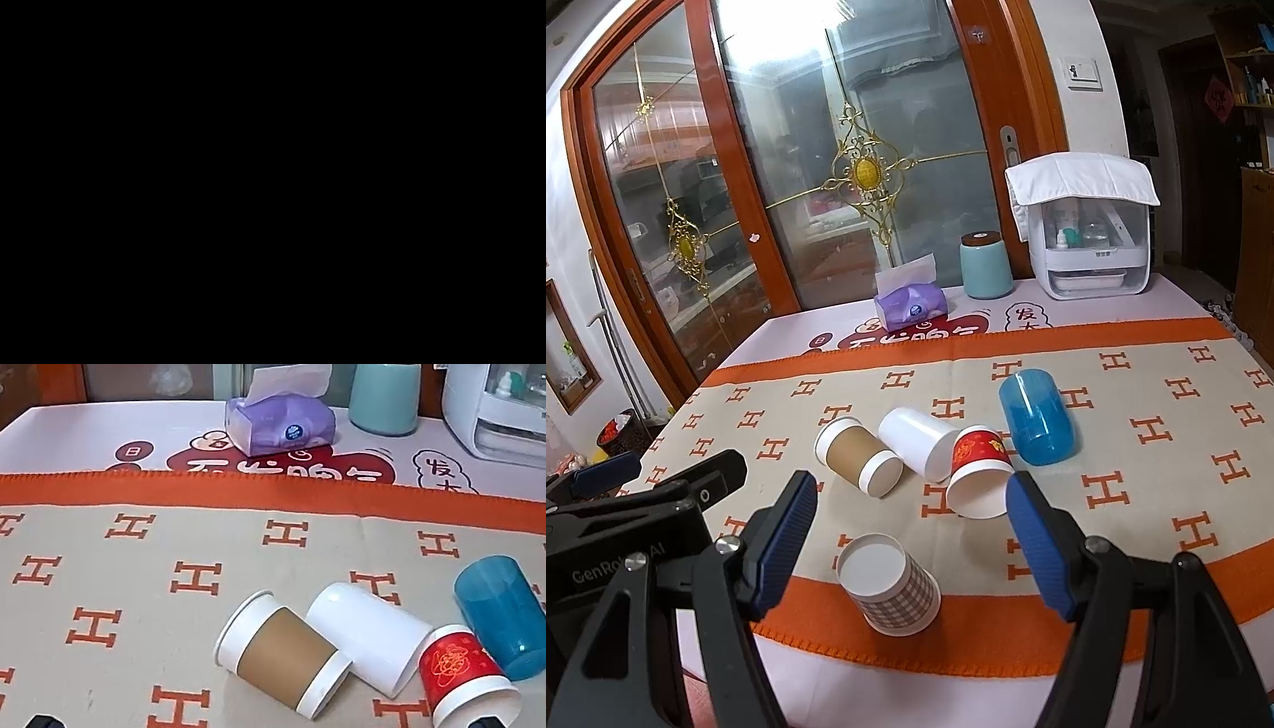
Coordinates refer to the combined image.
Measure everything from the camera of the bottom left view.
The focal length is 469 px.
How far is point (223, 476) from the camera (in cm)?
58.4
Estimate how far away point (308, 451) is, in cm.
64.3
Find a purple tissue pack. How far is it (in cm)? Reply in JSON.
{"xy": [280, 420], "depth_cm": 60.9}
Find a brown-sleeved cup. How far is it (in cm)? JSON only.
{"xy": [280, 655], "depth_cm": 31.7}
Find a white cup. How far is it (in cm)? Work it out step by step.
Location: (369, 636)
Edges: (312, 604), (417, 665)
Apparent size = √((417 - 312)² + (665 - 604)²) = 121 px
Physical size ≈ 9.4 cm
Depth = focal length · physical size / apparent size = 469 · 9.4 / 121 = 36.4 cm
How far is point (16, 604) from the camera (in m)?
0.42
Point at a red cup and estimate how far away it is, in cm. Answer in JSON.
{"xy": [472, 685], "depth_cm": 28.7}
